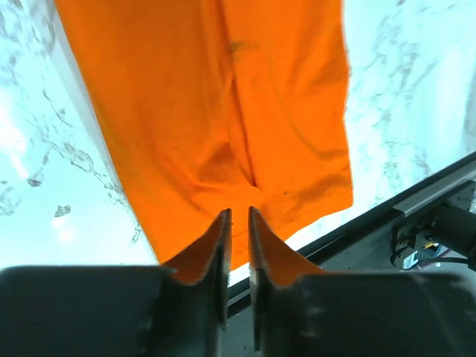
**How far is the orange cloth at 223,111 displaced sideways from the gripper fingers in metres? Format: JSON Positive means right.**
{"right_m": -0.012}

**The orange cloth at 223,111 — how far ahead of the fingertips along the approach axis in metres? Format: JSON**
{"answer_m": 0.099}

